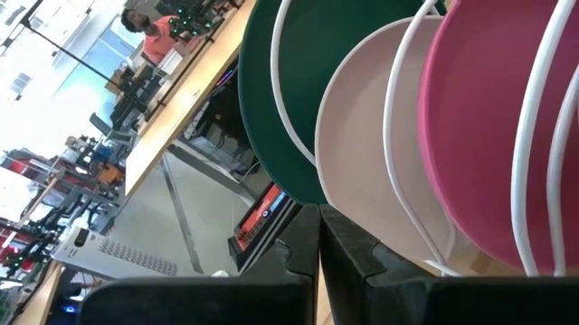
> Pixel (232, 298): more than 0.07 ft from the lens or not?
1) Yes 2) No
1) Yes
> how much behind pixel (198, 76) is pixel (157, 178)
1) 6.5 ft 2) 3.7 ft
1) 6.5 ft
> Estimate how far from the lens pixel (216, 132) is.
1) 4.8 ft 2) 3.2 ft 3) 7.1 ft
3) 7.1 ft
